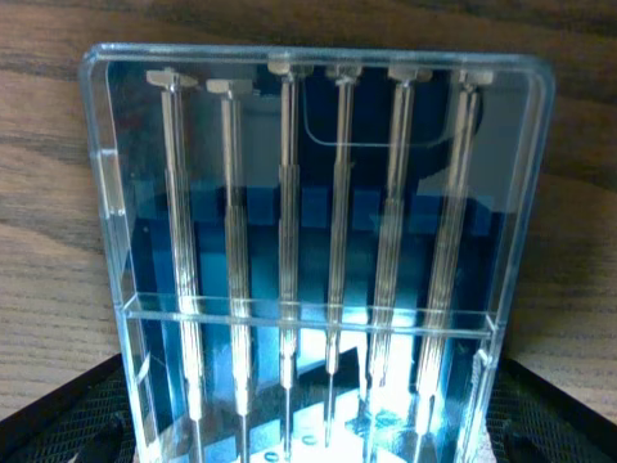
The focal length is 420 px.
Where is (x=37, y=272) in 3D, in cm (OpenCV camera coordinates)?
(-6.1, 0.9, 9.5)

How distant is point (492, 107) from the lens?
63 mm

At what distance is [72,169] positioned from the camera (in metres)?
0.086

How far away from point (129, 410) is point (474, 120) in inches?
3.44

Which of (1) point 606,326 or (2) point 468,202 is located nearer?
(2) point 468,202

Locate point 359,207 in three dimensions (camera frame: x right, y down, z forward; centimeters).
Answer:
(0.9, -0.4, 7.0)

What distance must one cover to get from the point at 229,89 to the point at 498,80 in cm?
4.1

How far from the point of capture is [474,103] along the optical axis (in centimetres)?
6.3

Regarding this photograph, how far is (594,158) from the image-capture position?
0.252 feet

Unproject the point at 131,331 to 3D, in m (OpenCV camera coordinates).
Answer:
(-0.032, 0.018, 0.077)

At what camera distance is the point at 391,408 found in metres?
0.080

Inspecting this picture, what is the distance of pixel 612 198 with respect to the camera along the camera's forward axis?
0.079 metres

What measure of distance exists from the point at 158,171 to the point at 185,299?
0.075 ft

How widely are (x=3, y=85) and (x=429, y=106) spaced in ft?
0.263

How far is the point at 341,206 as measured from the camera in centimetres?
7.0

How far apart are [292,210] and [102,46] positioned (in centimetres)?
4.6

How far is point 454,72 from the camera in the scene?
6.2cm

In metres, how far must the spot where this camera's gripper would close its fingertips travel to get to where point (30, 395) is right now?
0.075

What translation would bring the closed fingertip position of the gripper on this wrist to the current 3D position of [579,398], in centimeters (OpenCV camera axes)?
(6.2, 0.5, 0.0)

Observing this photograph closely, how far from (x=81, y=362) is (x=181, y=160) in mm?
66

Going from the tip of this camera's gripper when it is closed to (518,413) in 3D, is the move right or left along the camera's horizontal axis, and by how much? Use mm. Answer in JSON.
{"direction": "right", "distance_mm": 40}

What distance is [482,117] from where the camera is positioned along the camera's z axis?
64 millimetres
